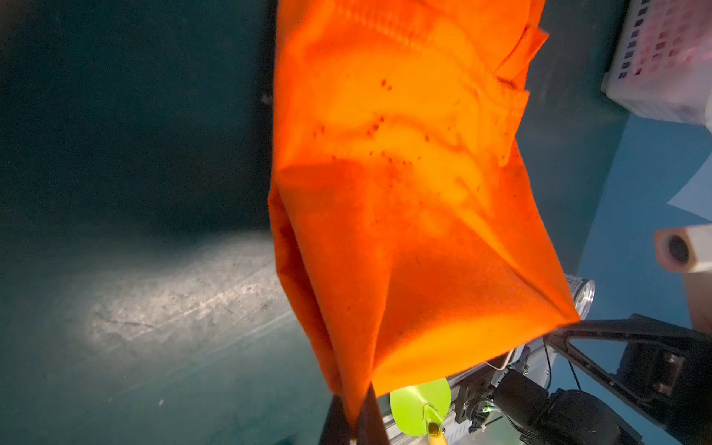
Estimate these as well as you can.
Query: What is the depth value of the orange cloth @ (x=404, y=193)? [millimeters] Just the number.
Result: 148
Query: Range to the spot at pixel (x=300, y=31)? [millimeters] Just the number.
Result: 117
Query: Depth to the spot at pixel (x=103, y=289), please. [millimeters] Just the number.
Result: 118
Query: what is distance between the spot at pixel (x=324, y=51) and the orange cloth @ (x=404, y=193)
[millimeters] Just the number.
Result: 80
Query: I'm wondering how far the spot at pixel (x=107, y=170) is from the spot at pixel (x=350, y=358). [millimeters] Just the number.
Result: 127
